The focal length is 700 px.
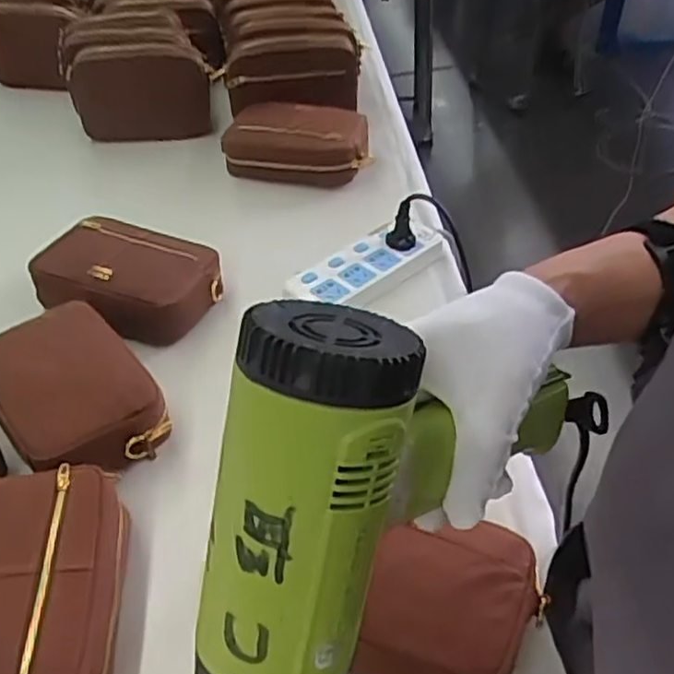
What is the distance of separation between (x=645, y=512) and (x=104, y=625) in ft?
1.174

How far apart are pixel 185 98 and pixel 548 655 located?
818 mm

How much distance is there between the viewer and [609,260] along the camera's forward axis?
0.367 metres

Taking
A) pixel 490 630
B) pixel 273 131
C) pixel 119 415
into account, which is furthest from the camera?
pixel 273 131

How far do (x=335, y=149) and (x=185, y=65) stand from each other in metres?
0.234

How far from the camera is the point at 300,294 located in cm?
76.3

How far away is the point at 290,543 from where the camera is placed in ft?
0.833

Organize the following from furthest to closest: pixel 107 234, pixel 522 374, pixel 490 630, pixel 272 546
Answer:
pixel 107 234 → pixel 490 630 → pixel 522 374 → pixel 272 546

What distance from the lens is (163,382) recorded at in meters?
0.676

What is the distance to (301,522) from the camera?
0.823 ft

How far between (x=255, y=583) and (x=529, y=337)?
162 mm

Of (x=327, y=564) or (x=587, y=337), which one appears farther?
(x=587, y=337)

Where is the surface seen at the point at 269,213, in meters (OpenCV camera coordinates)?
(-0.092, -0.168, 0.968)

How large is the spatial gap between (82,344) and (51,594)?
24.1cm

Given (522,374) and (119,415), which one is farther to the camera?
(119,415)

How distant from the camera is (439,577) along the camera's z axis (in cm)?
46.3

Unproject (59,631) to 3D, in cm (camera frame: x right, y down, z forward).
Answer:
(-18.0, 19.0, 44.4)

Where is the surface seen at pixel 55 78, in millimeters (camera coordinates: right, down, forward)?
(-420, -385, 1068)

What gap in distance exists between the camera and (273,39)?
970 mm

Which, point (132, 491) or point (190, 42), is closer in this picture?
point (132, 491)

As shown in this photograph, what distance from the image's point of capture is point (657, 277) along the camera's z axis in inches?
14.74

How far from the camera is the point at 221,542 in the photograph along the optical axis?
0.886 ft

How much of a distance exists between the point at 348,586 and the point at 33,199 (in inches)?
39.89
